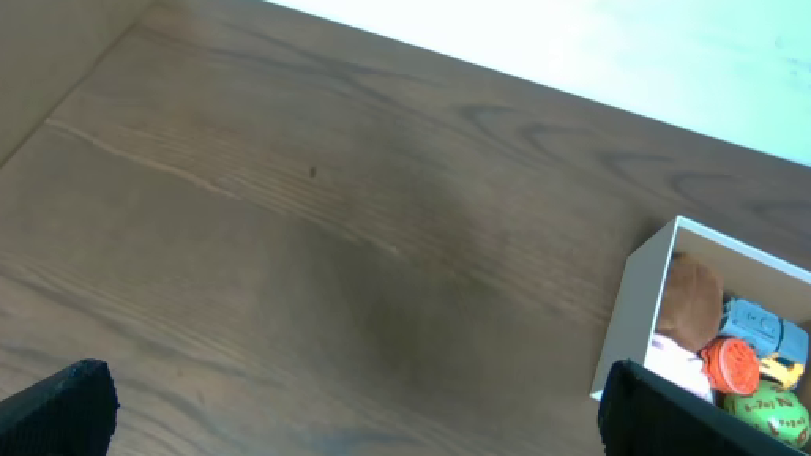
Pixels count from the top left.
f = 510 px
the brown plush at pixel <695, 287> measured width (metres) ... 0.056
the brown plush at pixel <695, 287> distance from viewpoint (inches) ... 19.8
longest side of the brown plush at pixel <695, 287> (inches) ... 3.4
